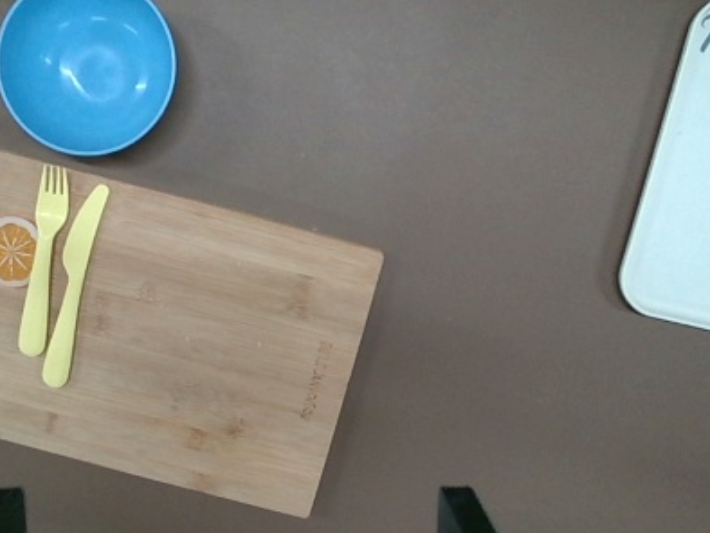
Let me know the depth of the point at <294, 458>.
Looks like 23.3 inches.
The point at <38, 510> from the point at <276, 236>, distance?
I get 12.6 inches.
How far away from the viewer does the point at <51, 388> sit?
It's 22.2 inches away.
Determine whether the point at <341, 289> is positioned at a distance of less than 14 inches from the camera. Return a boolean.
false
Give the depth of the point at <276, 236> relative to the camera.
About 22.2 inches from the camera.
